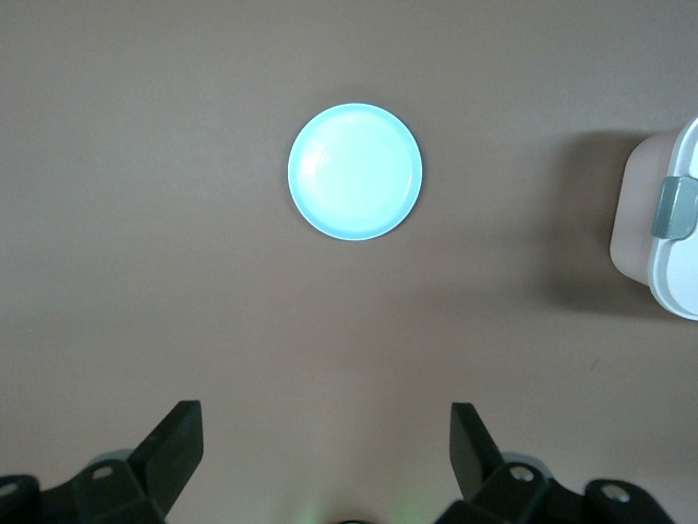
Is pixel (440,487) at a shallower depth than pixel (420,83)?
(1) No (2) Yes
1

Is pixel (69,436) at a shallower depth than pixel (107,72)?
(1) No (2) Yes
1

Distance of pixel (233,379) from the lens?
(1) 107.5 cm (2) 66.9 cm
2

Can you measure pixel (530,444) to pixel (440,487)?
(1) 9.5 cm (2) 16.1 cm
2

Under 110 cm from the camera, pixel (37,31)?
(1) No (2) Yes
2

